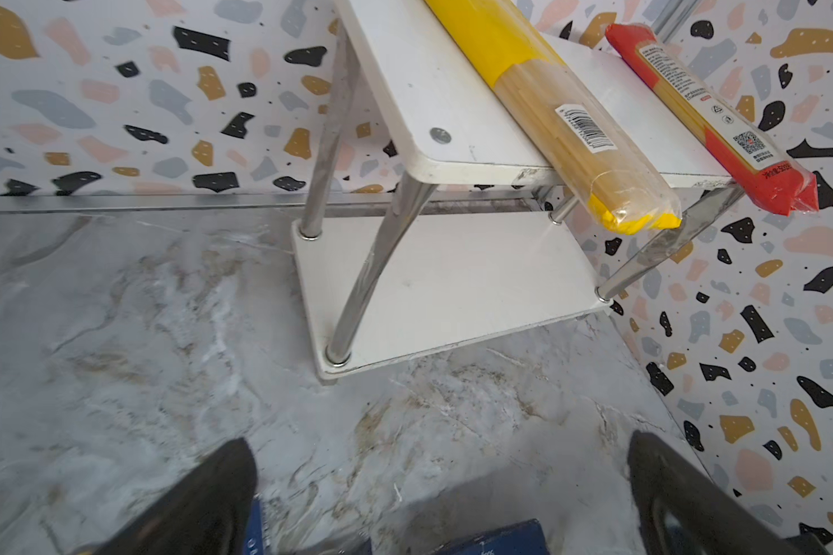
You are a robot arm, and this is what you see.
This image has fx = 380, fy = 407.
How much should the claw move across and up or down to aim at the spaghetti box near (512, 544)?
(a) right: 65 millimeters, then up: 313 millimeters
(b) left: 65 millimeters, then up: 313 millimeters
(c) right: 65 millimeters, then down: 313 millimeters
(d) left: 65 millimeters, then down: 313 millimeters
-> c
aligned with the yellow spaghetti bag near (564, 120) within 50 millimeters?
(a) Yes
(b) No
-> b
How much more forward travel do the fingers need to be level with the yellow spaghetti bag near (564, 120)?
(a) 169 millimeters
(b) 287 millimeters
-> a
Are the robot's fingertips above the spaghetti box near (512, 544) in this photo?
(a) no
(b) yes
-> b
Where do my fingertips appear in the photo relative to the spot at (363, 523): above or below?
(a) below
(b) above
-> b
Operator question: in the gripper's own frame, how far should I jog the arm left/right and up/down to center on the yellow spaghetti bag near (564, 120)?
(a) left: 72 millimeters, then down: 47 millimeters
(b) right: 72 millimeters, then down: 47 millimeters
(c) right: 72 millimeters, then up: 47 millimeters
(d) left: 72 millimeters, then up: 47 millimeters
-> c
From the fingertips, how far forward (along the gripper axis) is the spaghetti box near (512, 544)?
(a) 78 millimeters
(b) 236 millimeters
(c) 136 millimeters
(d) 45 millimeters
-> c
